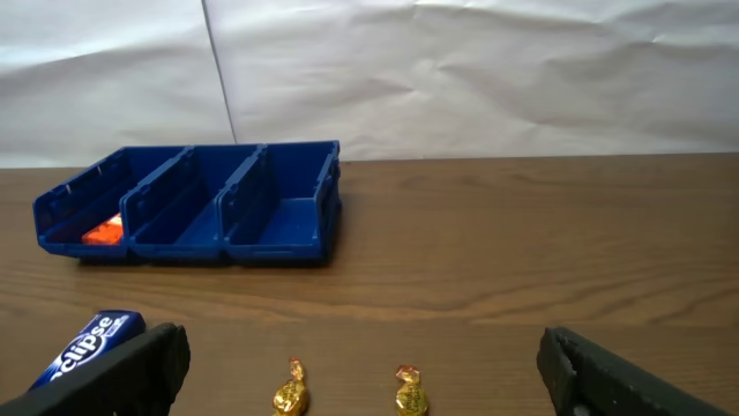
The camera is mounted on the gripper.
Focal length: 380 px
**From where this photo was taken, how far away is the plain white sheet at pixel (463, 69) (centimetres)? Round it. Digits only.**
53

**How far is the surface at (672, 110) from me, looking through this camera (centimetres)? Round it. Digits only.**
54

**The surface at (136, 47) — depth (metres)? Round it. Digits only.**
0.55

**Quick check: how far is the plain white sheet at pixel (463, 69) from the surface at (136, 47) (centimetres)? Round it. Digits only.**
48

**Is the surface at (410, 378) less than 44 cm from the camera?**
Yes.

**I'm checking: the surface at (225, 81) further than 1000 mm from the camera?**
No.

